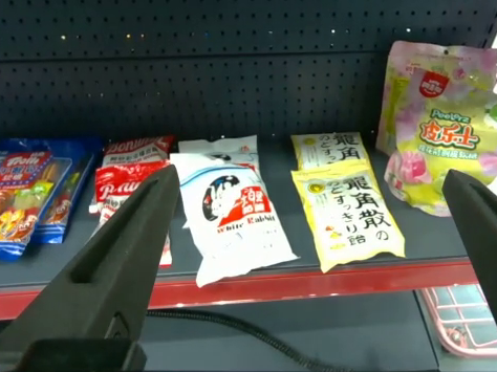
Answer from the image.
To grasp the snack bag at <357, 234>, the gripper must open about 0.118 metres.
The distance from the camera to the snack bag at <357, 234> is 0.481 metres.
